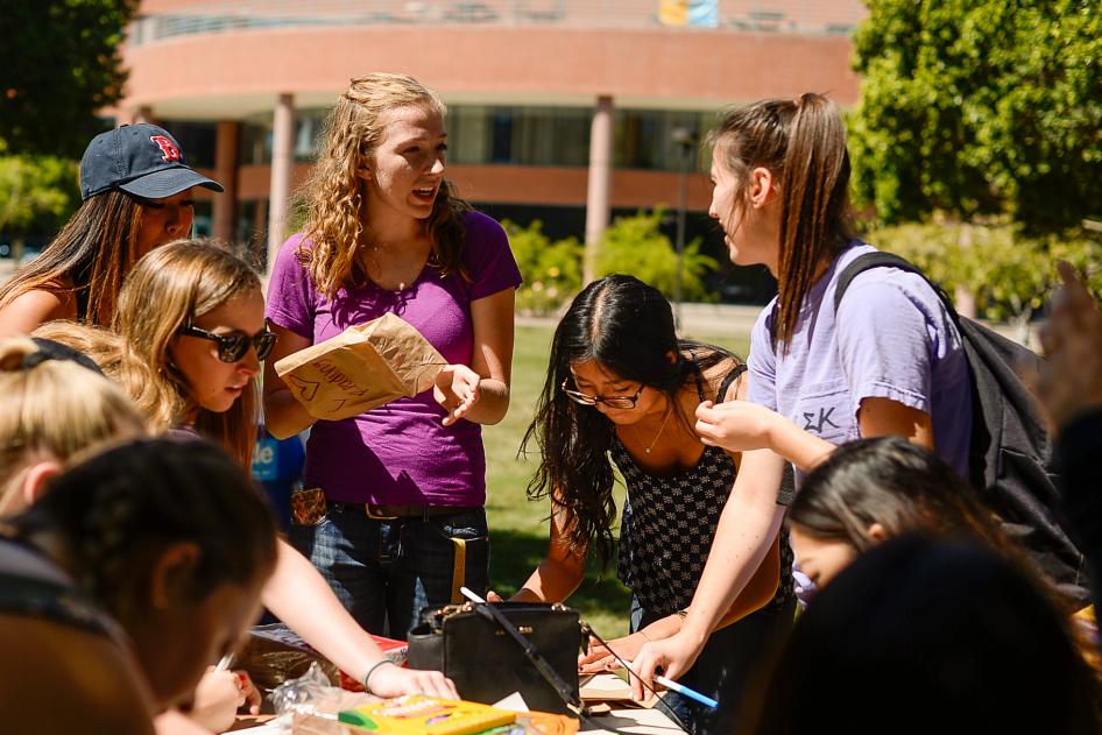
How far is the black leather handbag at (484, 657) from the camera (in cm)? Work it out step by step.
Edges: (407, 646), (578, 661)
Real span ≈ 33.0 cm
Span in pixels = √((578 - 407)² + (661 - 646)²) = 172 px
Focal length ≈ 1350 px
Depth = focal length · real span / span in pixels = 1350 · 33.0 / 172 = 259.0 cm
